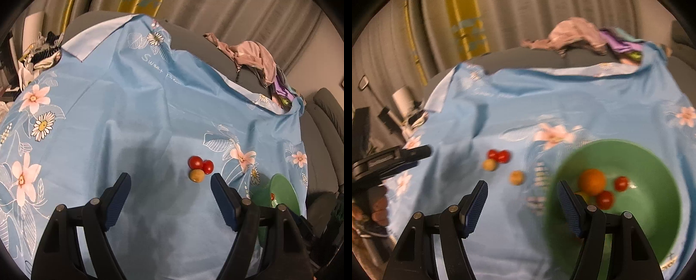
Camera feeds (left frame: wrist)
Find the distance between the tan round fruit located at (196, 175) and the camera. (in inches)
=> I'd say 9.1 inches.
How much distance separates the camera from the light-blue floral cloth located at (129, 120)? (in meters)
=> Estimated at 0.235 meters.
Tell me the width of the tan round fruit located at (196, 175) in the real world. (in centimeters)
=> Probably around 3.0 centimeters.
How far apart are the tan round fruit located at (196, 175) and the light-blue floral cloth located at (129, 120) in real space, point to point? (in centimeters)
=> Roughly 16.0 centimeters in a straight line.
